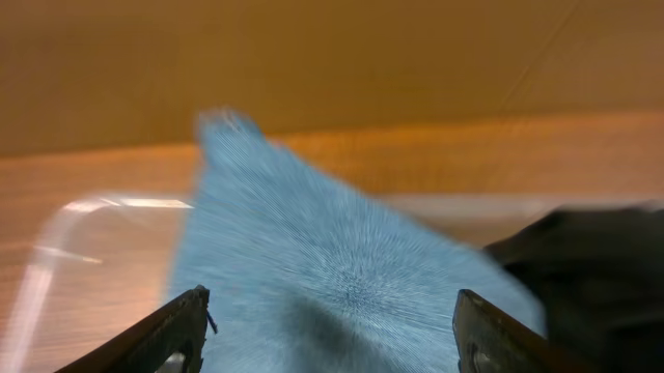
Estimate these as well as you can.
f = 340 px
depth at pixel (170, 131) ... 316mm
pixel (82, 140) camera range ... 323mm
pixel (188, 119)–pixel (616, 154) distance ... 387mm
